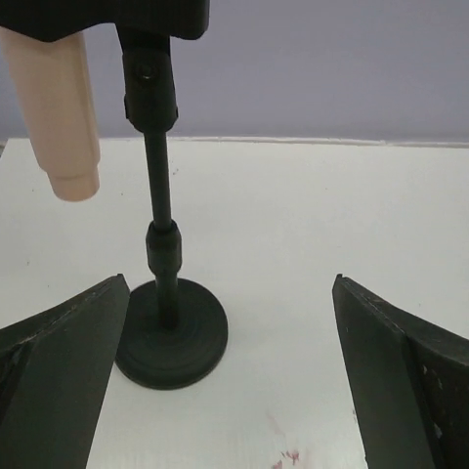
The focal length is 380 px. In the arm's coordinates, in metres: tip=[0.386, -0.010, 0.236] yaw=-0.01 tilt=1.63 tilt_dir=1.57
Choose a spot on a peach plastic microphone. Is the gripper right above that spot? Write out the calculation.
Peach plastic microphone: at (49, 72)
Going straight down, the gripper lands at: (205, 445)
Gap right in the image ≈ -0.081 m
Gap up in the image ≈ 0.070 m
Image right, in the arm's axes = (cos(yaw), sin(yaw)) = (cos(-0.01), sin(-0.01)) = (1.000, -0.010)
Image up, in the arm's axes = (-sin(yaw), cos(yaw)) = (0.010, 1.000)
Move = gap right × image right + gap up × image up = -0.081 × (1.000, -0.010) + 0.070 × (0.010, 1.000) = (-0.080, 0.071) m
Goal = tip + move = (0.386, -0.010) + (-0.080, 0.071) = (0.306, 0.061) m
Distance to move = √((-0.080)² + 0.071²) = 0.107 m
Lined up (within 0.02 m)? 0.107 ≥ 0.02, so no
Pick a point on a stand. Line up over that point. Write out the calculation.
Stand: at (175, 334)
Going straight down, the gripper lands at: (205, 445)
Gap right in the image ≈ -0.034 m
Gap up in the image ≈ 0.087 m
Image right, in the arm's axes = (cos(yaw), sin(yaw)) = (cos(-0.01), sin(-0.01)) = (1.000, -0.010)
Image up, in the arm's axes = (-sin(yaw), cos(yaw)) = (0.010, 1.000)
Move = gap right × image right + gap up × image up = -0.034 × (1.000, -0.010) + 0.087 × (0.010, 1.000) = (-0.033, 0.087) m
Goal = tip + move = (0.386, -0.010) + (-0.033, 0.087) = (0.353, 0.077) m
Distance to move = √((-0.033)² + 0.087²) = 0.093 m
Lined up before moving (within 0.02 m)? 0.093 ≥ 0.02, so no
